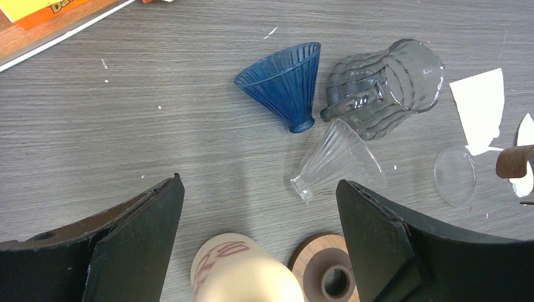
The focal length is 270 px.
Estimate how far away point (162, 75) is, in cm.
28.8
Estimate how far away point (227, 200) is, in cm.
29.6
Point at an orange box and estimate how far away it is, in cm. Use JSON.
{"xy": [21, 22], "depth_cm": 22.7}
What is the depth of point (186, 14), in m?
0.302
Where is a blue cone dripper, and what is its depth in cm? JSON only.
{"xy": [277, 80], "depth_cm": 25.4}
